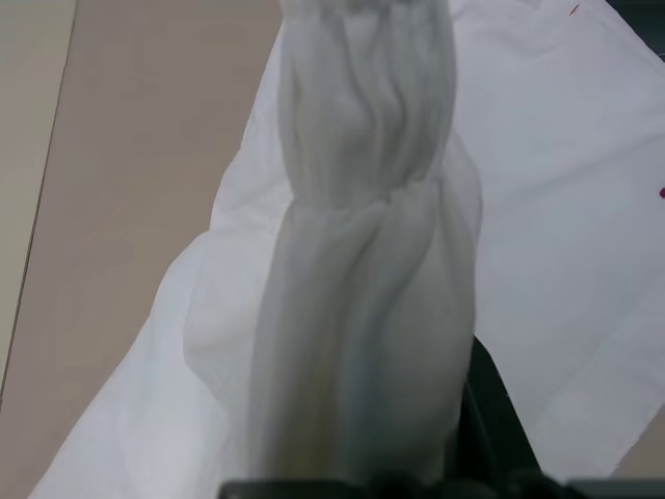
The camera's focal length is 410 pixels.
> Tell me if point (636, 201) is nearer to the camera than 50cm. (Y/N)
Y
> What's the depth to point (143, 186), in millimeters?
It's about 251mm away.
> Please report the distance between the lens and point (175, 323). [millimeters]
The camera is 207mm from point (175, 323).
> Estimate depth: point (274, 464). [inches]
Maybe 2.7in.
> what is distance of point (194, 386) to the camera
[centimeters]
18.8cm.
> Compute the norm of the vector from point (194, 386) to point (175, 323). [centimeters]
Around 3.5cm.
